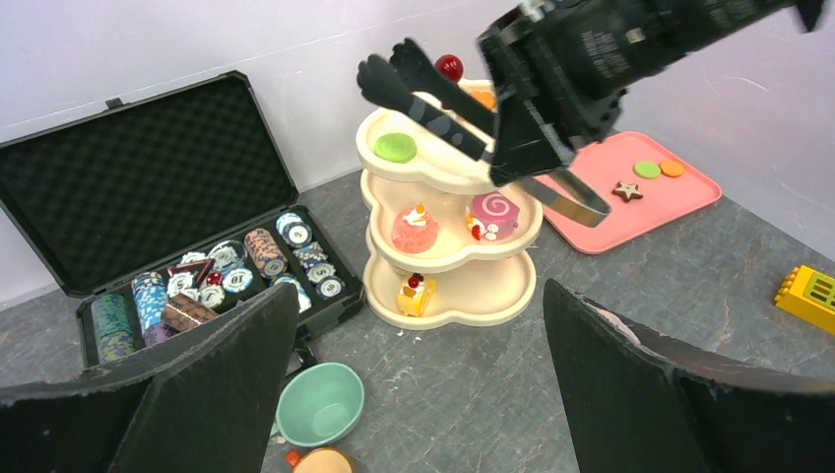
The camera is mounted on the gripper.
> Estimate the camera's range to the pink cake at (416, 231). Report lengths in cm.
49.6 centimeters.
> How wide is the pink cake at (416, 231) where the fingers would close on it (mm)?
56 millimeters.
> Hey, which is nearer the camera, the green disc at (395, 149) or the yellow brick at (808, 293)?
The green disc.
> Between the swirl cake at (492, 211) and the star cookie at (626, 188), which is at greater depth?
The star cookie.
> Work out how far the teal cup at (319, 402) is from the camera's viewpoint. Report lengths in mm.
500 millimeters.
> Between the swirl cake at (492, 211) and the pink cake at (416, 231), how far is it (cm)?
9.3 centimeters.
